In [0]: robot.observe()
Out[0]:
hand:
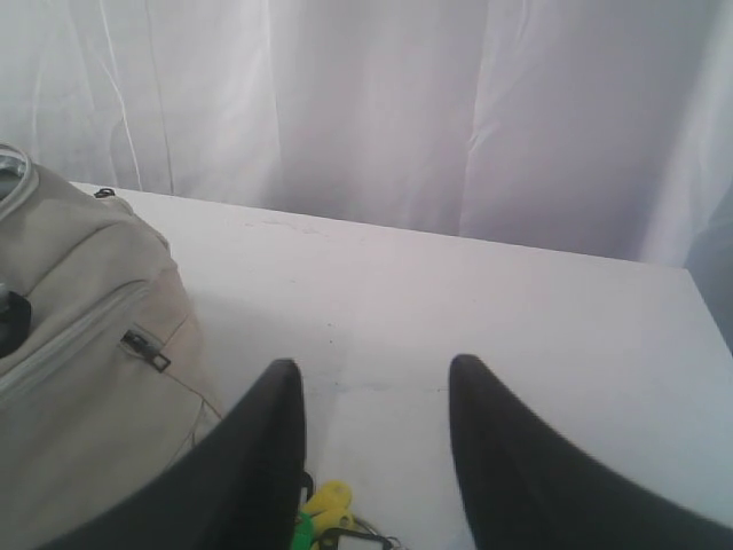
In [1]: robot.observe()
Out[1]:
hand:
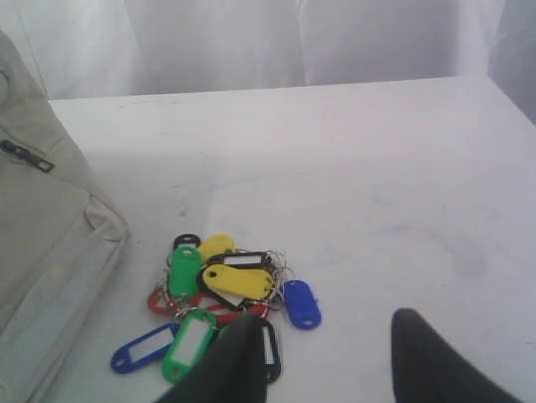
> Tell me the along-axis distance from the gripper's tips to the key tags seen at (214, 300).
8.0 inches
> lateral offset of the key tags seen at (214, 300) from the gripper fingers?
Left 2.8 inches
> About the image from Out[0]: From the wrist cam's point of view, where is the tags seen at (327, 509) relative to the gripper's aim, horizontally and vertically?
Left 1.0 inches, down 8.7 inches
